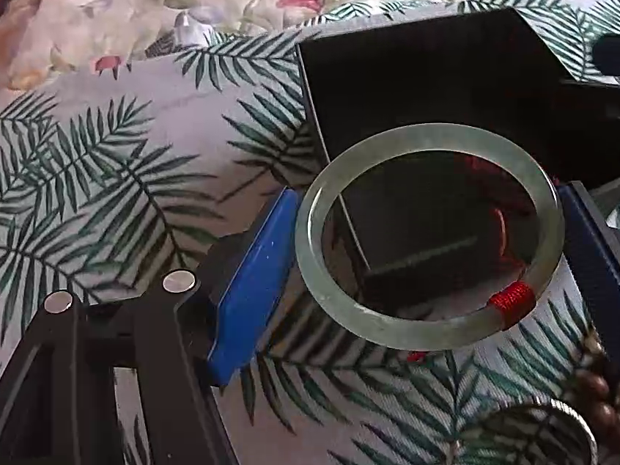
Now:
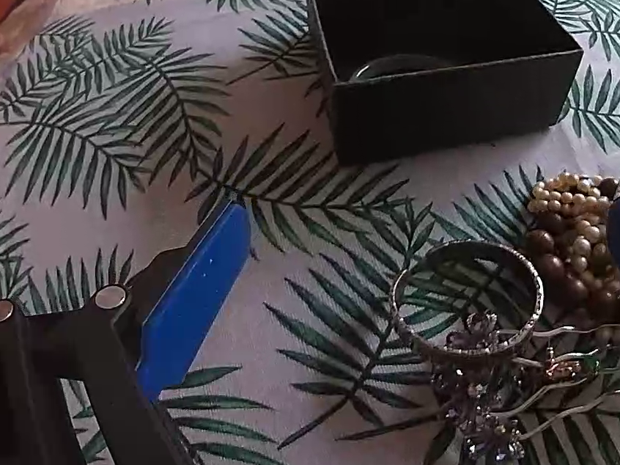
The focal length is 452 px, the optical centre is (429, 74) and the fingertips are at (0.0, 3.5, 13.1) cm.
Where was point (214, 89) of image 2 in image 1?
[205, 210]
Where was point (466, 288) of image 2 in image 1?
[516, 441]
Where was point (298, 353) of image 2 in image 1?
out of view
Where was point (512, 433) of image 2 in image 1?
out of view
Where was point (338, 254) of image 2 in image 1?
[380, 420]
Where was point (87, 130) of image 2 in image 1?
[70, 265]
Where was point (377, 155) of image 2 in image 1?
[408, 298]
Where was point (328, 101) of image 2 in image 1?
[344, 229]
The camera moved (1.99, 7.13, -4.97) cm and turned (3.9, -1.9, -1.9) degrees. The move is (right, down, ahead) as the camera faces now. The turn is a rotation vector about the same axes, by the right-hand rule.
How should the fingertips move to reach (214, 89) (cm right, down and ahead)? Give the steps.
Match in image 1: (205, 210)
Lens distortion: too large to triangulate
Depth ~ 25.4 cm
Right of the camera ~ -13.2 cm
Down from the camera ~ 0.9 cm
Offset = (right, down, depth) - fingertips = (-13.2, 0.9, 25.4) - (0.0, 3.5, 13.1) = (-13.2, -2.6, 12.3) cm
If I closed now, would that point be between the fingertips? no
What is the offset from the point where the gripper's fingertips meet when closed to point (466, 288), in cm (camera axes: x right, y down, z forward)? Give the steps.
Match in image 1: (516, 441)
Lens distortion: too large to triangulate
Depth ~ 17.8 cm
Right of the camera ~ 1.6 cm
Down from the camera ~ 9.1 cm
Offset = (right, down, depth) - fingertips = (1.6, 9.1, 17.8) - (0.0, 3.5, 13.1) = (1.6, 5.6, 4.7) cm
If I closed now, would that point be between the fingertips? no
